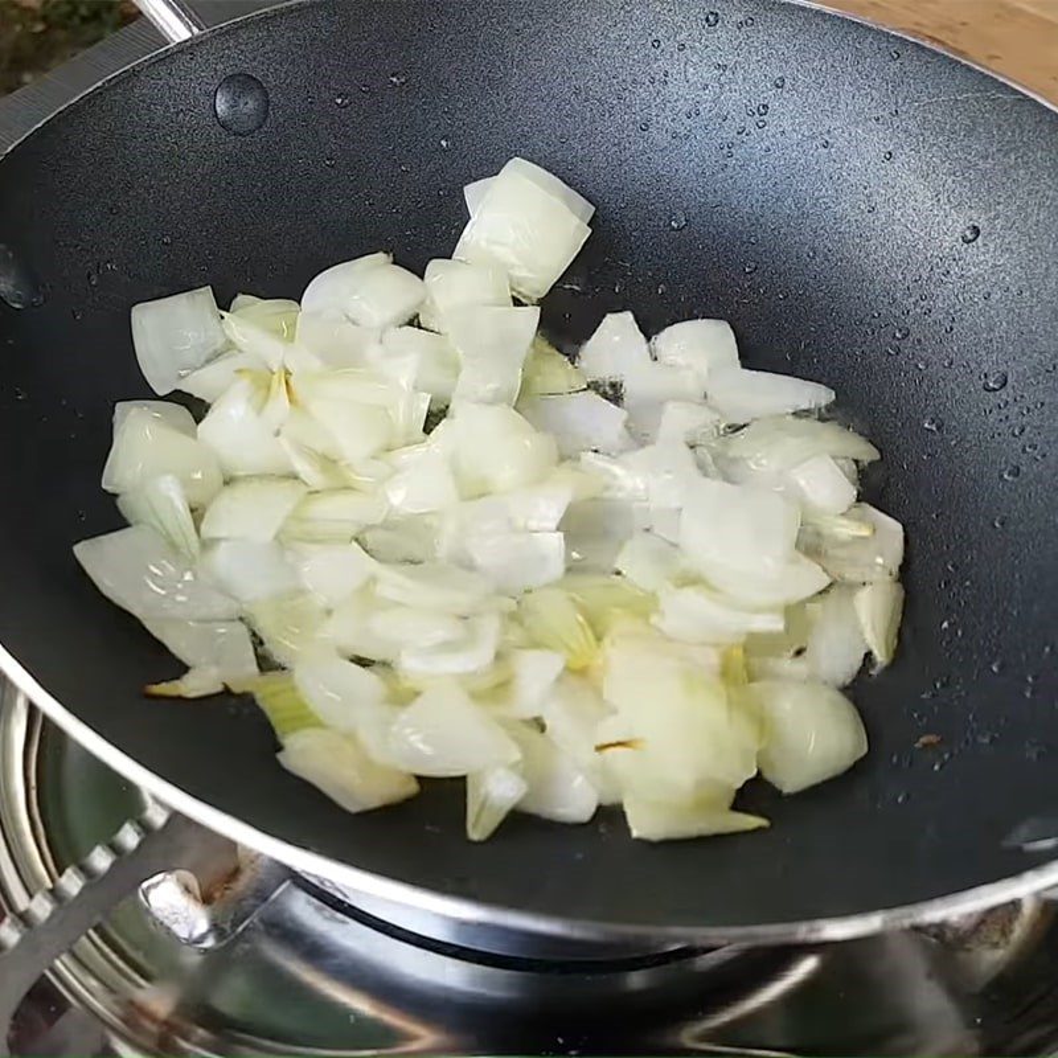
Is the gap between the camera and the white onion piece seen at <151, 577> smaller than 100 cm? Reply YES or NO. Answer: YES
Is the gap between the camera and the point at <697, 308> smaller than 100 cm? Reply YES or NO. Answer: YES
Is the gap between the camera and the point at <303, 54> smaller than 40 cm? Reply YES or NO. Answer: NO
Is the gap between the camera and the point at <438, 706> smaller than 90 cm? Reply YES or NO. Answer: YES
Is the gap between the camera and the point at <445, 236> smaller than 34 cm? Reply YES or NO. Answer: NO
